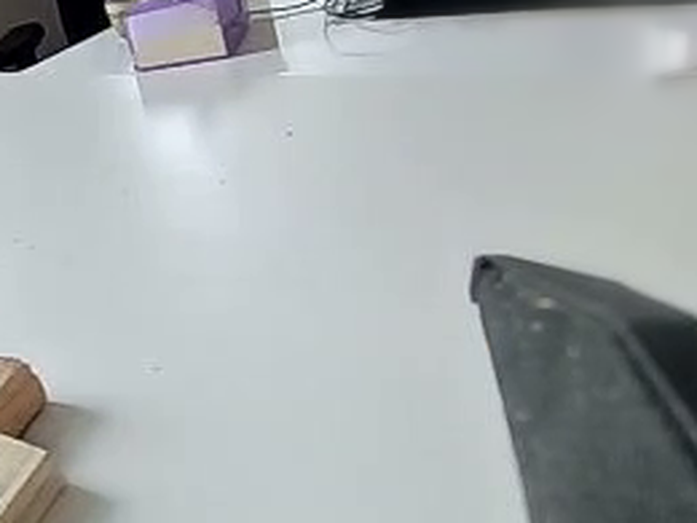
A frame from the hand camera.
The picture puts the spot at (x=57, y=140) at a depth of 64 cm.
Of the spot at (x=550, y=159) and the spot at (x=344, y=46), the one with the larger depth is the spot at (x=344, y=46).
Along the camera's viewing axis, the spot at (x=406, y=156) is 50 cm out.
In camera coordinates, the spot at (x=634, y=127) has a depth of 49 cm.
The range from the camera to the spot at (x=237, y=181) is 51 cm.
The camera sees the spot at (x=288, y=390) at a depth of 33 cm.
